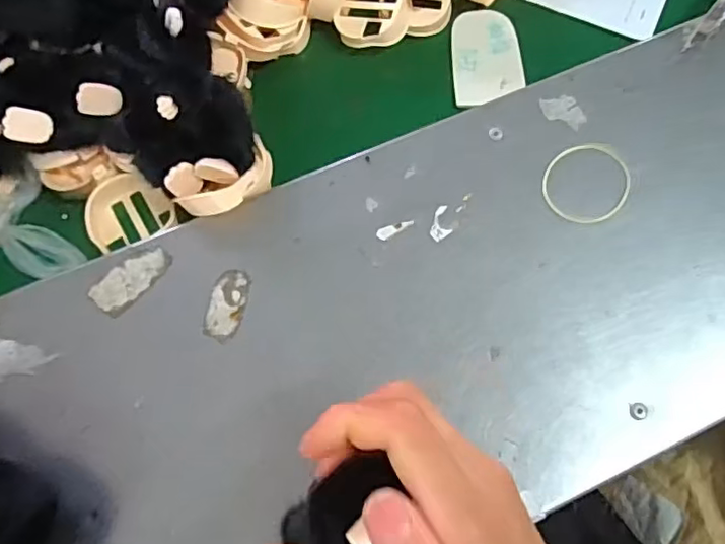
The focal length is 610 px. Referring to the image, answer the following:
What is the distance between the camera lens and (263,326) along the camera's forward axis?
366 millimetres

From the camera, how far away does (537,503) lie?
325mm

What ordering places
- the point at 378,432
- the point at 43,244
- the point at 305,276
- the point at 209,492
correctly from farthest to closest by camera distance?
the point at 43,244 > the point at 305,276 > the point at 209,492 > the point at 378,432

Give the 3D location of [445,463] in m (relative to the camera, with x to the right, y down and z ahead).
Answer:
(0.031, 0.070, 0.226)

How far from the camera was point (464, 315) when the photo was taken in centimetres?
35.8

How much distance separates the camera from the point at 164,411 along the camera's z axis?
35.5 centimetres

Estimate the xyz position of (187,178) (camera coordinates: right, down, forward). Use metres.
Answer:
(-0.106, -0.058, 0.379)

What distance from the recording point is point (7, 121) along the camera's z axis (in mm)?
370

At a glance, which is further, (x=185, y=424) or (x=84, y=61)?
(x=84, y=61)

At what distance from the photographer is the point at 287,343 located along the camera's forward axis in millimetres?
362

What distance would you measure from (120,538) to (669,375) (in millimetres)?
311

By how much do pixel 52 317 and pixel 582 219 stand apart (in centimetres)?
32.5

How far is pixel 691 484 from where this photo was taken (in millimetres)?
681

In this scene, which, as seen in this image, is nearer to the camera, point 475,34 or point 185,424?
point 185,424

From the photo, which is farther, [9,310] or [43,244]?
[43,244]

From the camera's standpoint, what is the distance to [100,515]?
342mm

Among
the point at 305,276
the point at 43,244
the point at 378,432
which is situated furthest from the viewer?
the point at 43,244

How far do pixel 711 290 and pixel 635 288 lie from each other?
46 mm

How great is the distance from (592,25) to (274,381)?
13.84 inches

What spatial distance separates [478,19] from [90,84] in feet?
0.89

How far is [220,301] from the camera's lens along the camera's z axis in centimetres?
37.2

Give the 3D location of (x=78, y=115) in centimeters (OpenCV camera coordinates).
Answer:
(-17.6, -9.8, 38.8)

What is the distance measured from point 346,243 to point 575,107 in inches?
7.12
